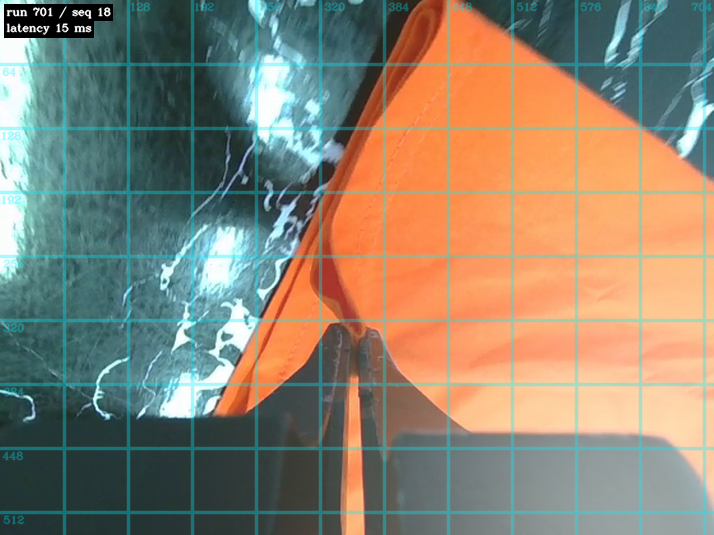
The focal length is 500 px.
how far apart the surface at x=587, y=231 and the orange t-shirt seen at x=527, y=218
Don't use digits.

Four centimetres

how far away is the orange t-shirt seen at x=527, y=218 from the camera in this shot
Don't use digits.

Twenty centimetres

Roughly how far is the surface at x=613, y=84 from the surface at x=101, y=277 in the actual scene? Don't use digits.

Nineteen centimetres

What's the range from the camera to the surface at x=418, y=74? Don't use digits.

Fifteen centimetres

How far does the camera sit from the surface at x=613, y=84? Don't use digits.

Eighteen centimetres

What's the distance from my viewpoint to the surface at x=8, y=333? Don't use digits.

Fifteen centimetres

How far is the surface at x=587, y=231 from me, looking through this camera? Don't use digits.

Twenty-two centimetres

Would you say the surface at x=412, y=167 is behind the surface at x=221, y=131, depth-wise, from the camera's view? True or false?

True

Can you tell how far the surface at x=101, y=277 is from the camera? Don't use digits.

Fifteen centimetres

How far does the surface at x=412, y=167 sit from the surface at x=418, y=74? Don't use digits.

Three centimetres

